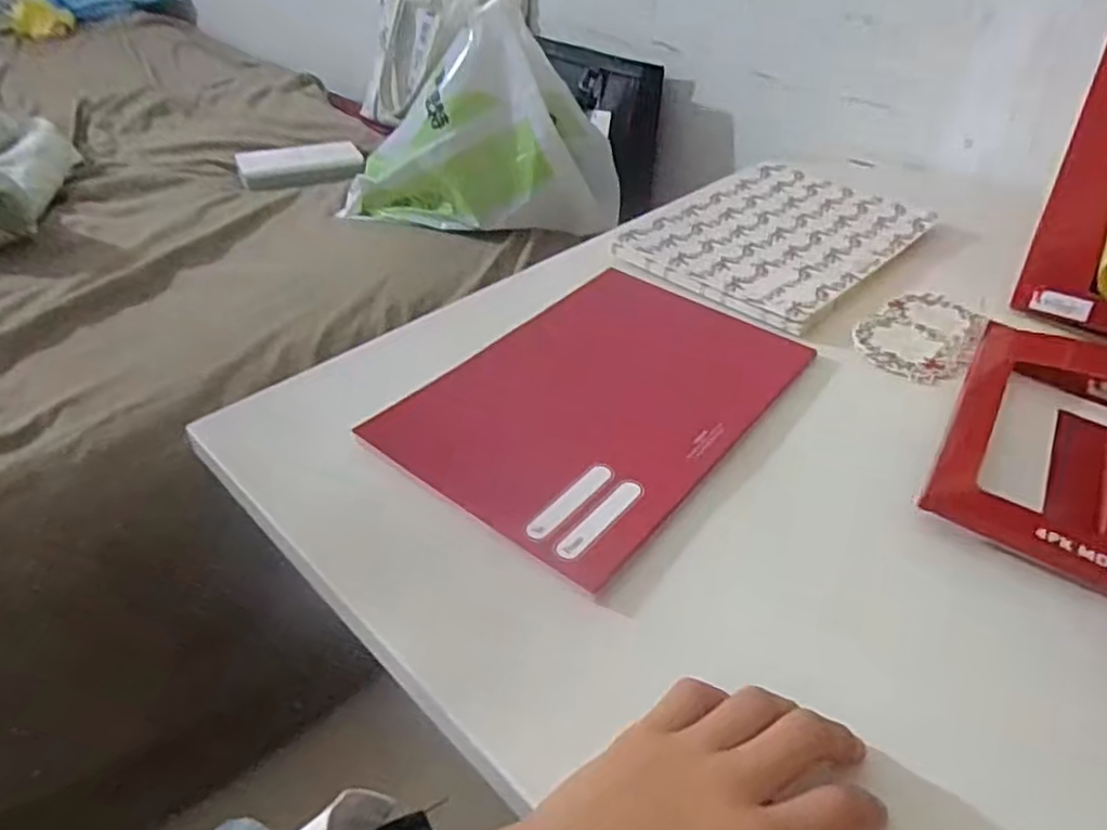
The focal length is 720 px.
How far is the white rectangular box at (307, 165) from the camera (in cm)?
100.2
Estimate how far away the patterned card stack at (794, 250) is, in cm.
61.9
